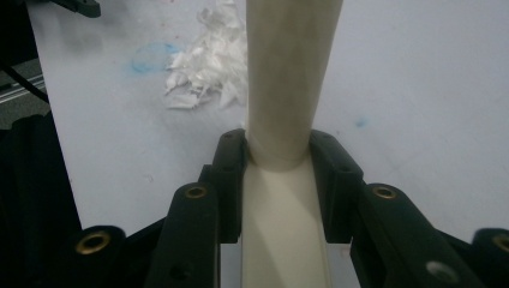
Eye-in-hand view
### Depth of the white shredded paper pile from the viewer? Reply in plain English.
Somewhere near 25.3 cm.

